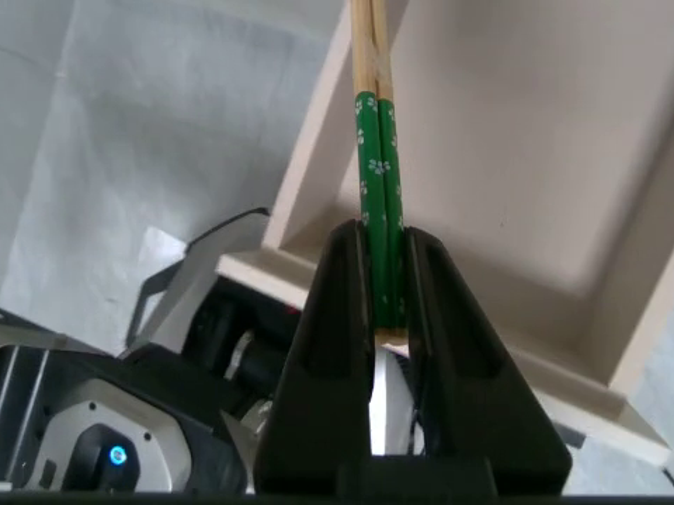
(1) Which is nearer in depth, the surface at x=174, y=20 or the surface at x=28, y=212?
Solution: The surface at x=174, y=20
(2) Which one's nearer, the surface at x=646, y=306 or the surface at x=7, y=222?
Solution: The surface at x=646, y=306
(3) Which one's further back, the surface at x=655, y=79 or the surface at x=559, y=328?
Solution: The surface at x=559, y=328
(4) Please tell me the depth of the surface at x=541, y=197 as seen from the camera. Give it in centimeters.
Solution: 51.2 cm
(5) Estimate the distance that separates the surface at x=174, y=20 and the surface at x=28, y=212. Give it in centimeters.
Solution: 64.7 cm
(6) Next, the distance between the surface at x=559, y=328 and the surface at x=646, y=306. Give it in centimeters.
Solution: 15.8 cm
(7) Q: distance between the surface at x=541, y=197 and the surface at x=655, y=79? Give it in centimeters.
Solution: 15.8 cm
